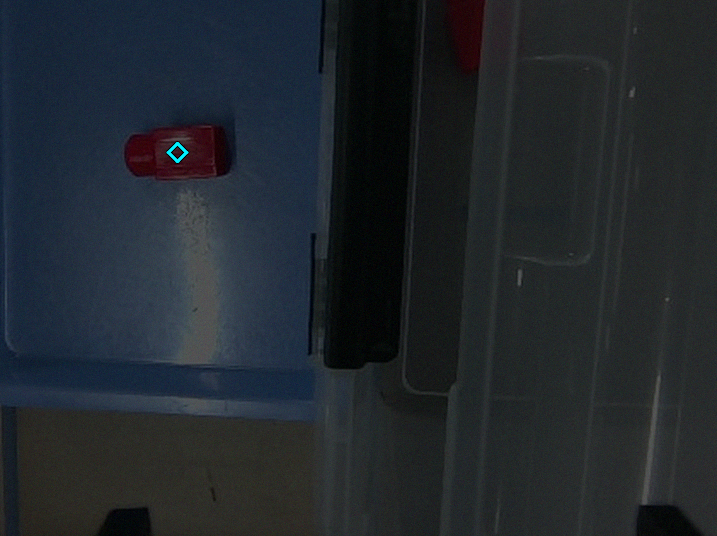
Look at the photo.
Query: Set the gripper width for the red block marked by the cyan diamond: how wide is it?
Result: about 31 millimetres
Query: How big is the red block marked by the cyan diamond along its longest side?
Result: about 61 millimetres
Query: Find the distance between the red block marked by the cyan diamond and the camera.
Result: about 470 millimetres
